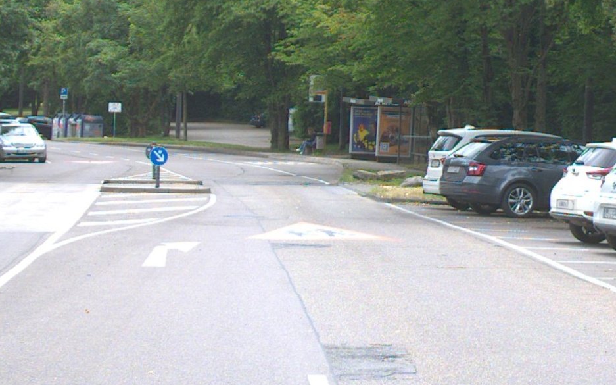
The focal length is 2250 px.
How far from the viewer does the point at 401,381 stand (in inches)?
545

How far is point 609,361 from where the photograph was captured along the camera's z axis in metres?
15.4

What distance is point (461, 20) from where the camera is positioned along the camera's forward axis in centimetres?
5913

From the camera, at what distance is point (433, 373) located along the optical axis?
14.3m

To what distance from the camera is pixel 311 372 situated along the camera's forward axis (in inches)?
562

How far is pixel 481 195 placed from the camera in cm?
4059

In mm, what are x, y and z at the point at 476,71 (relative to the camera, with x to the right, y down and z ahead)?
(5134, -3657, 68578)

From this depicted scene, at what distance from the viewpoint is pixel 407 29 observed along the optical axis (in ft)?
225

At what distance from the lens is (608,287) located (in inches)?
889

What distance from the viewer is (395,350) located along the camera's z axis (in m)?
15.7

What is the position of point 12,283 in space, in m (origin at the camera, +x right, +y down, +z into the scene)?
(-2.80, 0.85, 21.44)
